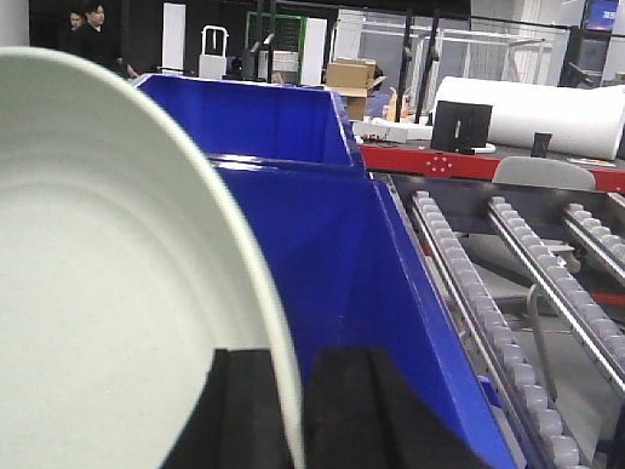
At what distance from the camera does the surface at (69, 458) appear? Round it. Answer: 0.18 m
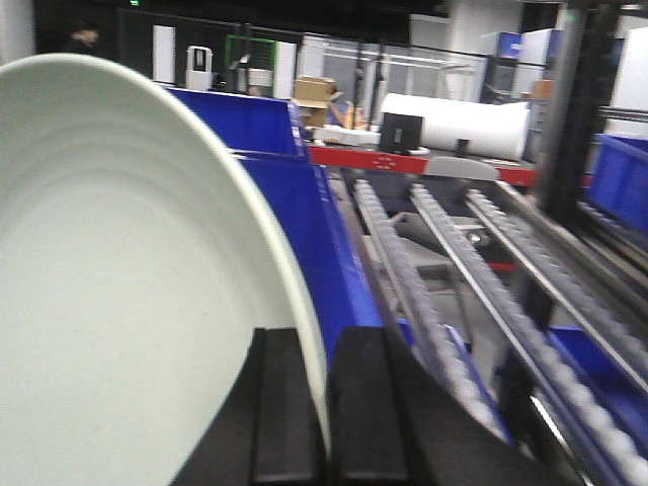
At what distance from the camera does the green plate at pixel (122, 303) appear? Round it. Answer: 0.18 m
